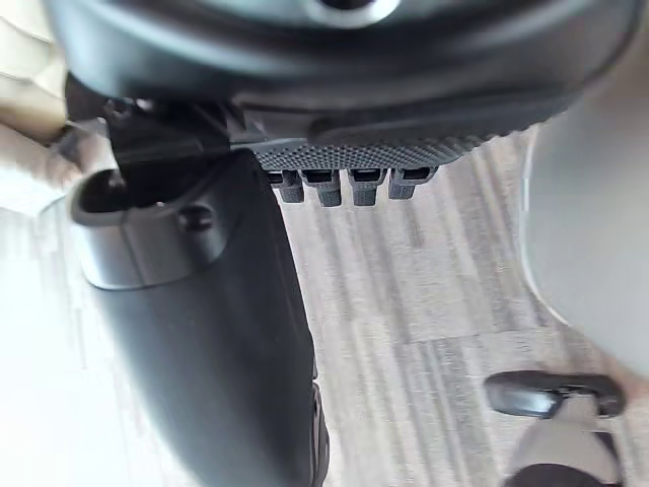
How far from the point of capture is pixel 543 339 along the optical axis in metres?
0.532

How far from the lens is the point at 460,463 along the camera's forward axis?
1.908ft

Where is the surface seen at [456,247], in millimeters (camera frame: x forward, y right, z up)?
(600, 246, 5)

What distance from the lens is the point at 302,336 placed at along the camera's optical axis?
0.215 feet

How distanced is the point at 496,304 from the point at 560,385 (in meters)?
0.153

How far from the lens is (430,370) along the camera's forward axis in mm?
613

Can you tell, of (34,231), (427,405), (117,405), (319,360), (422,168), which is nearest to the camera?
(422,168)

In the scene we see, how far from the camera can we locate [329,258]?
0.725 metres

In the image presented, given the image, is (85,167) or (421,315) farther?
(85,167)

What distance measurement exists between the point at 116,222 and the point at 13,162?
1.513 m

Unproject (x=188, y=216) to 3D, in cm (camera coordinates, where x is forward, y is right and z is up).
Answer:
(4.3, -2.0, 0.5)

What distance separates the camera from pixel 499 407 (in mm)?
553

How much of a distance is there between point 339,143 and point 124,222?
3.6cm

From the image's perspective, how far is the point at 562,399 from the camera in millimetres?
487

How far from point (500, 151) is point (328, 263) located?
16.55 inches

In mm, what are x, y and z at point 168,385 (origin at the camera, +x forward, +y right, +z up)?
(46, -24, -20)

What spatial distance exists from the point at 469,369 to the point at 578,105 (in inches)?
19.74

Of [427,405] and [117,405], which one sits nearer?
[427,405]

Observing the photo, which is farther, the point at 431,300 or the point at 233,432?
the point at 431,300

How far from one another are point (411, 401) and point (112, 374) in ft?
3.423

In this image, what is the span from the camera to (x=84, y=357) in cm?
115.4

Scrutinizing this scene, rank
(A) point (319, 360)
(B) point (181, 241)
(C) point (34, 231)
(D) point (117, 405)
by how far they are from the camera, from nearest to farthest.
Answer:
(B) point (181, 241) < (A) point (319, 360) < (D) point (117, 405) < (C) point (34, 231)

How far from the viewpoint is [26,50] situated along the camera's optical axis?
0.808 m
